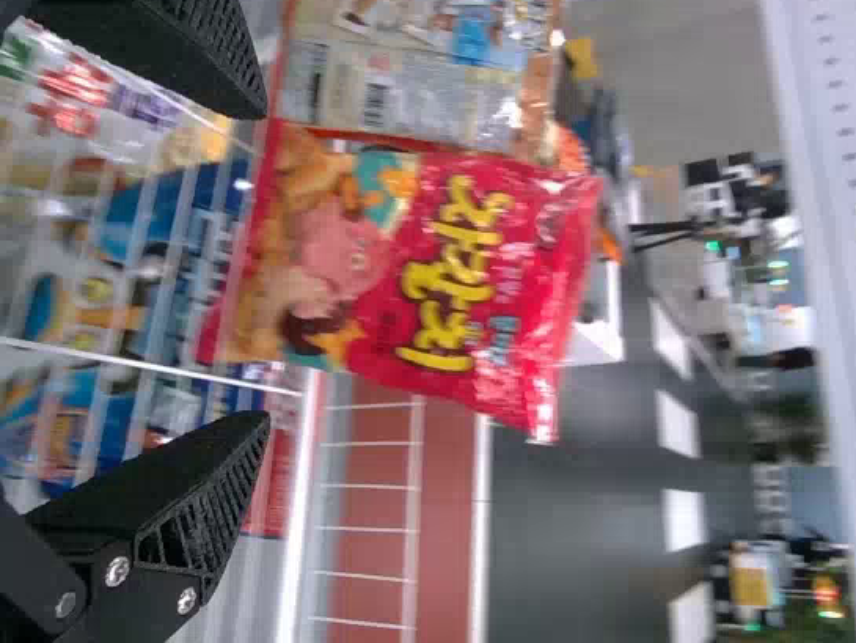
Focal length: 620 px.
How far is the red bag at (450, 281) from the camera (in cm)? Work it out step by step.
Real size ~ 22.8 cm
Edge pixels: (248, 234), (575, 311)
Size in pixels = sqrt((575 - 248)**2 + (311 - 234)**2) = 336 px
Depth = focal length * real size / size in pixels = 620 * 22.8 / 336 = 42.1 cm
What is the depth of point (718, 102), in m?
2.117
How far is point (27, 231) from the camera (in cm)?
46.5
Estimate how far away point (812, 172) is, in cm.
35.0
